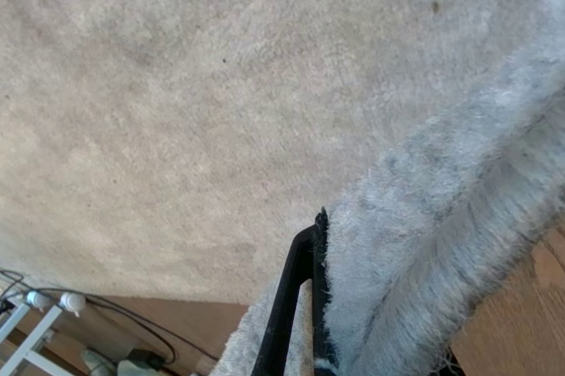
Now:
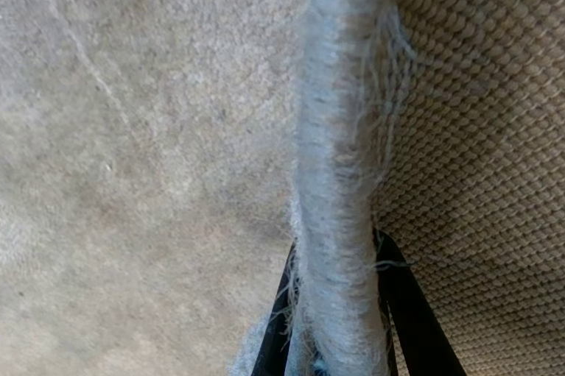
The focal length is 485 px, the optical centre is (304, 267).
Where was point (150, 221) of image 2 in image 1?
[69, 44]
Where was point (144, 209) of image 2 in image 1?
[62, 33]
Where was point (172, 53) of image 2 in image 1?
out of view
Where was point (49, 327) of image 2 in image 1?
[31, 125]
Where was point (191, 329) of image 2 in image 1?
[117, 135]
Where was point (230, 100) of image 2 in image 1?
out of view
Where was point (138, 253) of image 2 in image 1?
[68, 69]
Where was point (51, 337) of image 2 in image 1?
[34, 134]
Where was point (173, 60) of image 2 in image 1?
out of view
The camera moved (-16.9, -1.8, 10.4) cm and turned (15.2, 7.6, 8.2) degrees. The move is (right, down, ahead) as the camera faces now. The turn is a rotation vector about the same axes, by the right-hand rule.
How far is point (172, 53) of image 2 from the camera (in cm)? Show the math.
Same point in image 1: out of view, so can't triangulate
Depth: about 20.9 cm
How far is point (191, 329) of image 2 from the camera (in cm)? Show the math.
Same point in image 1: (117, 135)
Lens distortion: small
Corrected for the turn = (117, 135) rotated by (-15.2, -7.6, -8.2) degrees = (37, 296)
Disparity in x = 37 - 191 = -154 px
Pixels from centre = 37 - 304 = -267 px
Depth = (focal length * move right - pixels from centre * move ahead) / disparity = (485 * (-16.9) - (-267) * 10.4) / (-154) = (-8196.5 - (-2776.8)) / (-154) = -5419.7 / (-154) = 35.2 cm
